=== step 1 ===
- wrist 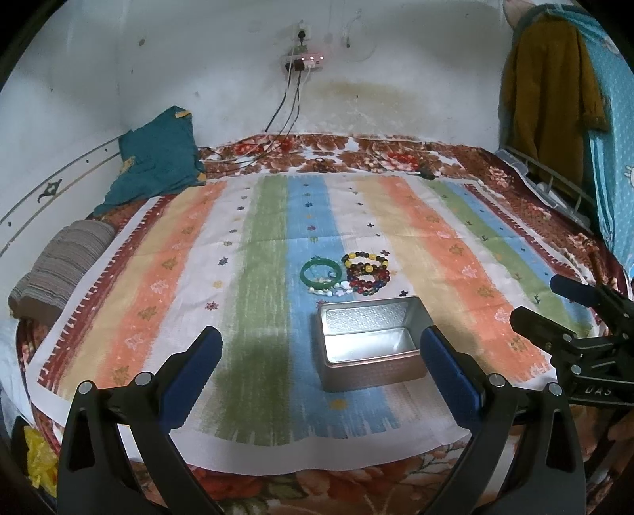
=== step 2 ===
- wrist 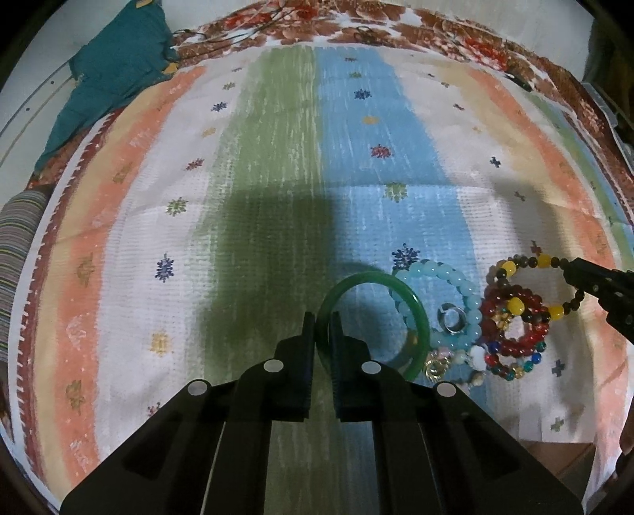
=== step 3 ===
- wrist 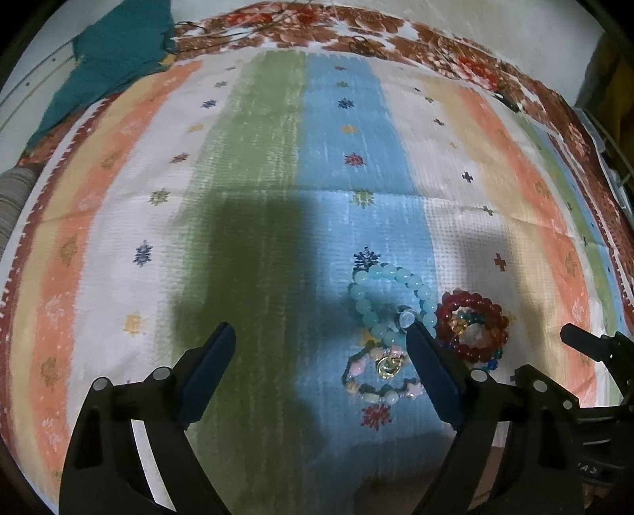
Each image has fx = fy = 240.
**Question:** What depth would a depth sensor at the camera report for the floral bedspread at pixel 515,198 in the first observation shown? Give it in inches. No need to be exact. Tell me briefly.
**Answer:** About 32 in from the camera.

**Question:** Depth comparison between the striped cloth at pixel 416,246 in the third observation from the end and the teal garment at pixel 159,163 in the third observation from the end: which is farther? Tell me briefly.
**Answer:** The teal garment, I'd say.

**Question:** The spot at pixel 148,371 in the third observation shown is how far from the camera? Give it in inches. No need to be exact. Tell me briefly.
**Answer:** Looks like 5 in.

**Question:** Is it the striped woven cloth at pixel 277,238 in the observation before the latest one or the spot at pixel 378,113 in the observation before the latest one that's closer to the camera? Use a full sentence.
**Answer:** I'd say the striped woven cloth at pixel 277,238 in the observation before the latest one.

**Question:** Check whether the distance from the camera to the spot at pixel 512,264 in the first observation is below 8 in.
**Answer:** nope

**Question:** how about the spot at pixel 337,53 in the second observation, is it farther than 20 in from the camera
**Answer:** nope

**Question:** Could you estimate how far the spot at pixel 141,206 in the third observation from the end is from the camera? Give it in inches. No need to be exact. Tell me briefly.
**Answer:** Approximately 26 in.

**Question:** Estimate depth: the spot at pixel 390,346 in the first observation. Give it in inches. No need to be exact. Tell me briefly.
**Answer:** 13 in.

